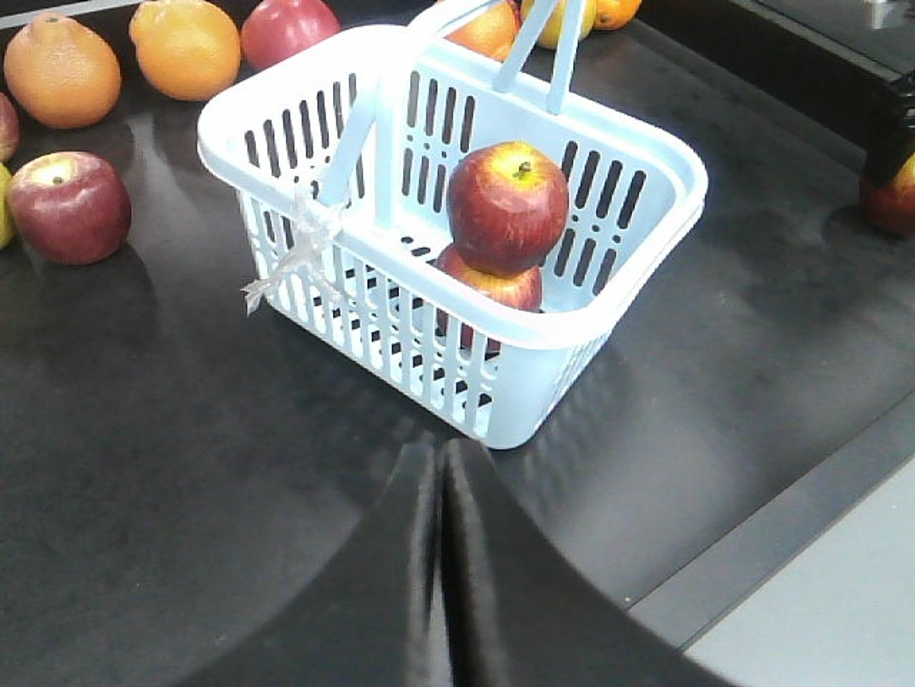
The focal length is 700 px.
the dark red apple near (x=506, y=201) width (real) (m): 0.070
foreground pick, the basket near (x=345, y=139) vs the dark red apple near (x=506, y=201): basket
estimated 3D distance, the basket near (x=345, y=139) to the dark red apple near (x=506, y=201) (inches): 4.3
